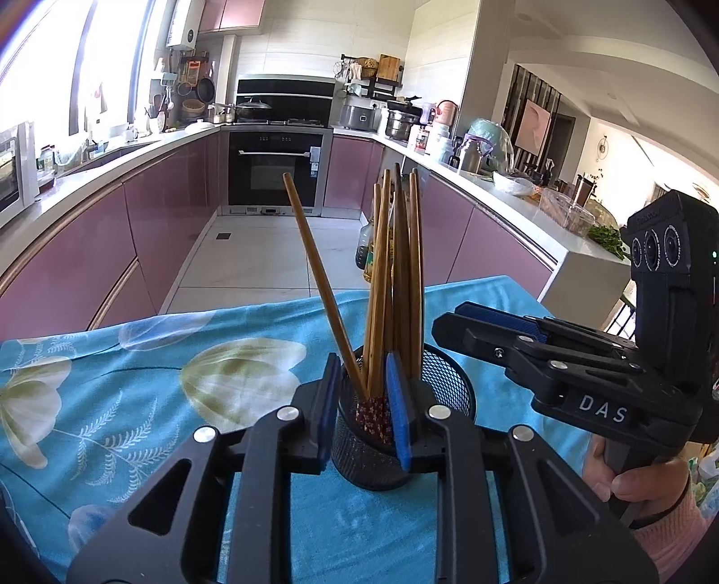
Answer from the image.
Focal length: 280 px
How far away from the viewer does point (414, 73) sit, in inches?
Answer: Point (414, 73) is at a depth of 74.5 inches.
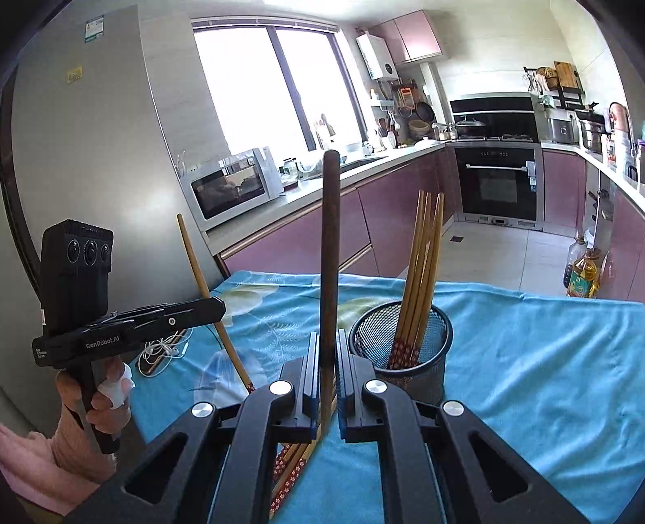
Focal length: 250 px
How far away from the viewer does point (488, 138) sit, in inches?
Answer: Point (488, 138) is at a depth of 65.8 inches.
